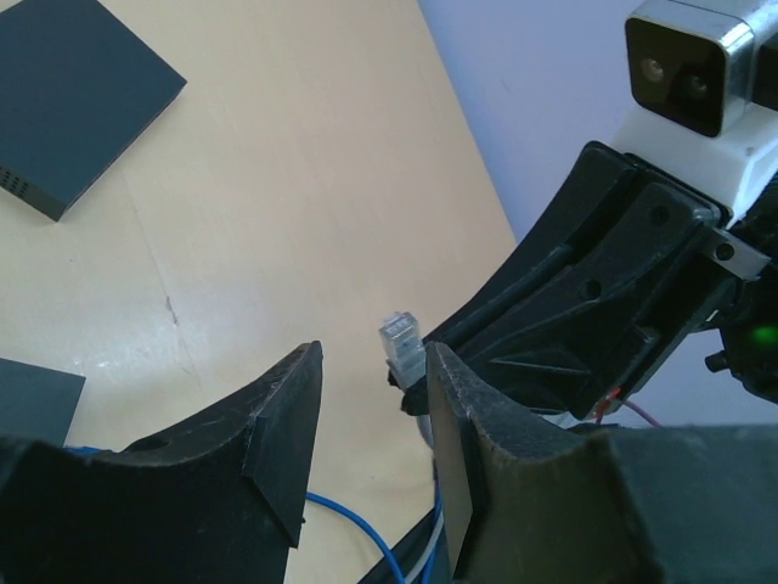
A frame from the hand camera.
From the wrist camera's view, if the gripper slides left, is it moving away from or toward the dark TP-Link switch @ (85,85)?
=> toward
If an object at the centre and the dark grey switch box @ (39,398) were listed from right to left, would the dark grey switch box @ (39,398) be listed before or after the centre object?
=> after
